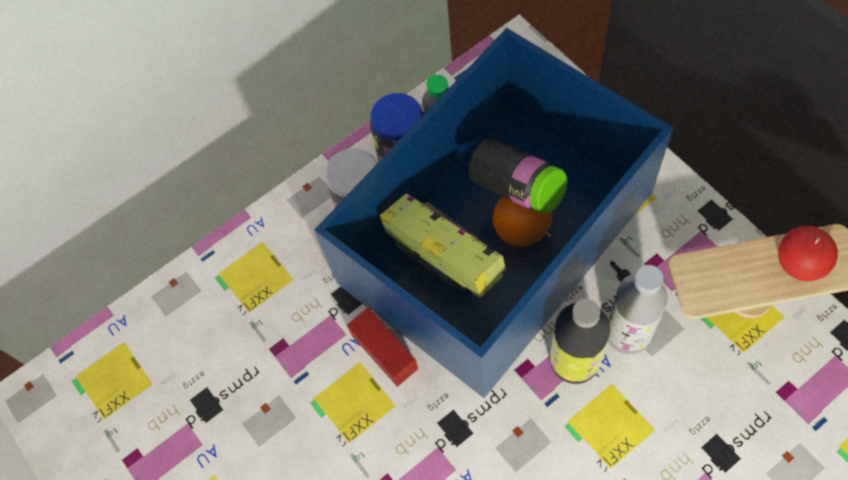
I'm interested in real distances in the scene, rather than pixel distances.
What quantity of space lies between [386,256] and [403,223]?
0.123m

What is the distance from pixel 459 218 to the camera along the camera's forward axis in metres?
1.274

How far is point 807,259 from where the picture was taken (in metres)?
1.054

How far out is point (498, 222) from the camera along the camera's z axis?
1202 mm

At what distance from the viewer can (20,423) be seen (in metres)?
1.198

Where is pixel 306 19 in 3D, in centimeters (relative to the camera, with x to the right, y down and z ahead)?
(-18.6, -34.9, 142.9)

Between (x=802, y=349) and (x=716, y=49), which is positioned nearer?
(x=802, y=349)

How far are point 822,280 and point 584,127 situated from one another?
1.192 ft

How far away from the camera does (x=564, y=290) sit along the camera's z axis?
3.839 ft

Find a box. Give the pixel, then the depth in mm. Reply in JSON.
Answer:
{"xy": [444, 245], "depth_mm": 1108}

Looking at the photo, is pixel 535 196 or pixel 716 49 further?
pixel 716 49

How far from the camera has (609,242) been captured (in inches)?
48.35

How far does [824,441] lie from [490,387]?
413 mm

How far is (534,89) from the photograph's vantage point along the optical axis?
1.258 metres

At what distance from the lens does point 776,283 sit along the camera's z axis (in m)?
1.103

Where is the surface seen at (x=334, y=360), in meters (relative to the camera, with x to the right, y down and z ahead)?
(-0.119, 0.160, 1.202)

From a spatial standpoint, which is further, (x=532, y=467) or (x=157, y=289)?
(x=157, y=289)

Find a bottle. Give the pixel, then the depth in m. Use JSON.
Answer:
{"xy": [579, 341], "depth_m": 1.040}

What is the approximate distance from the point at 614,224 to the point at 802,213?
54.5 centimetres
